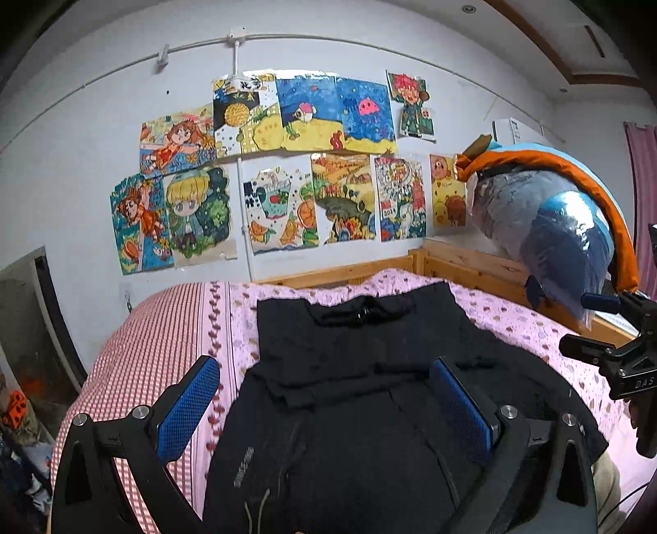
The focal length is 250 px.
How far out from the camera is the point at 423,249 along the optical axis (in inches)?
41.18

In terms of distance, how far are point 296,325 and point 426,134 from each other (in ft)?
3.52

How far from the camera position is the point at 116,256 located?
29.54 inches

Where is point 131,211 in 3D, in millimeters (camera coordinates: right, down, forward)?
(-728, -274, 723)

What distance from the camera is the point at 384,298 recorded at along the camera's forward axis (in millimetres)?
640

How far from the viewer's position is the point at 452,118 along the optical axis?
101.4 cm

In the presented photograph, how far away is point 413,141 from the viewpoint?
3.224ft

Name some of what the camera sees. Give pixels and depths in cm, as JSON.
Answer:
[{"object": "bed", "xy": [164, 329], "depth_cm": 41.3}]

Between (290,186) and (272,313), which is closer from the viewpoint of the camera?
(272,313)

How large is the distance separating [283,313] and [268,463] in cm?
37.5

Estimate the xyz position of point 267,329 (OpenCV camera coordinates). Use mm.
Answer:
(-116, 90, 503)

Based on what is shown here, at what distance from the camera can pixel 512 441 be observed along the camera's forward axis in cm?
4.8

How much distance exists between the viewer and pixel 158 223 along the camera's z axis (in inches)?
30.40

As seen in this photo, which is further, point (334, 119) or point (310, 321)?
point (334, 119)

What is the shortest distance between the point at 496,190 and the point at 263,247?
2.673ft

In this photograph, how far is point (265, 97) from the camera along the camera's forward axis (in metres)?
0.75

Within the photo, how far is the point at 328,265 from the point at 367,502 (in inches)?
35.12

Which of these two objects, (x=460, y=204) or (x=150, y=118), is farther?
(x=460, y=204)
